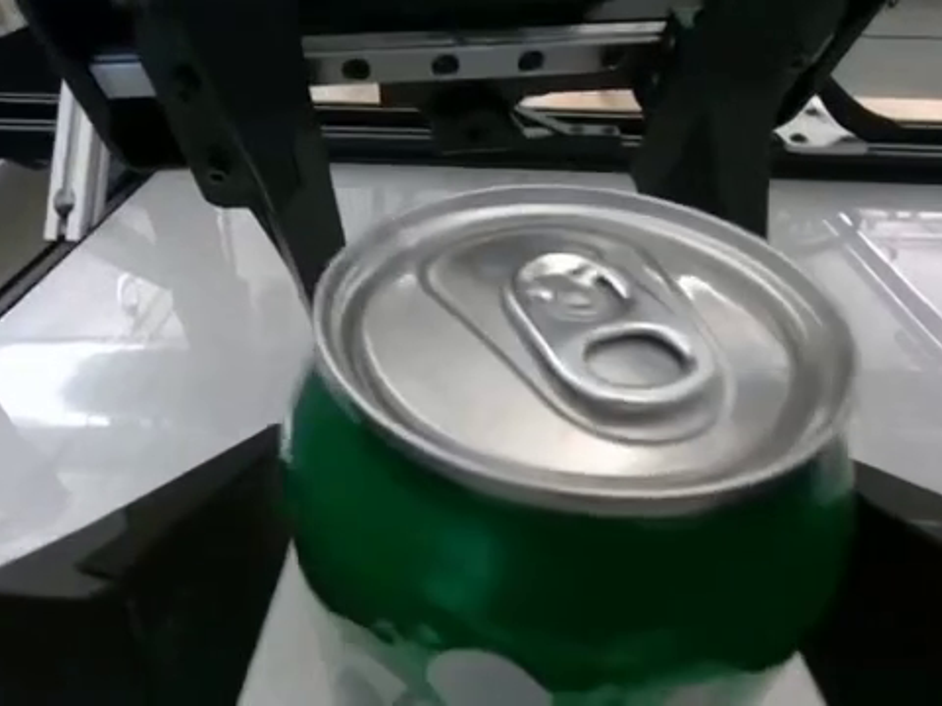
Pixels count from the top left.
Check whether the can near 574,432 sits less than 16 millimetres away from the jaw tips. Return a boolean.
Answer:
false
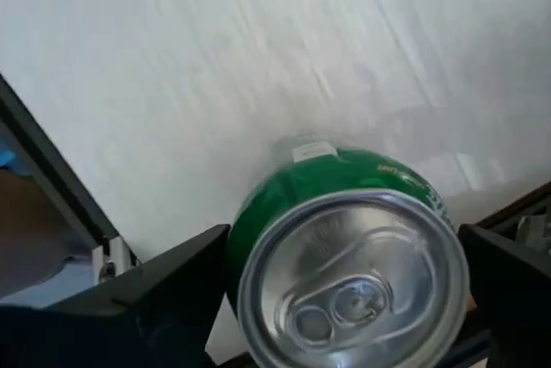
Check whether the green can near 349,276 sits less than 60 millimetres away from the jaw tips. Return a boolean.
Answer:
true
